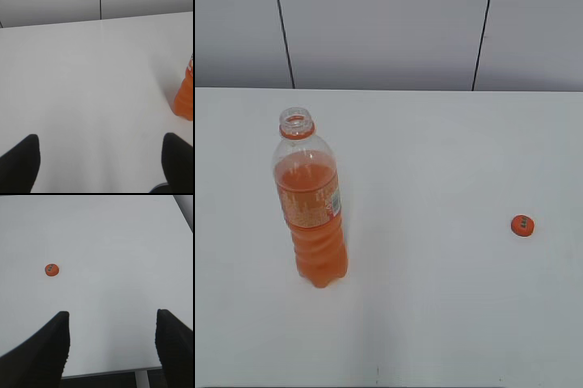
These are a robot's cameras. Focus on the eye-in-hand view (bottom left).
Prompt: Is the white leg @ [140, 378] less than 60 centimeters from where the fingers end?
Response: Yep.

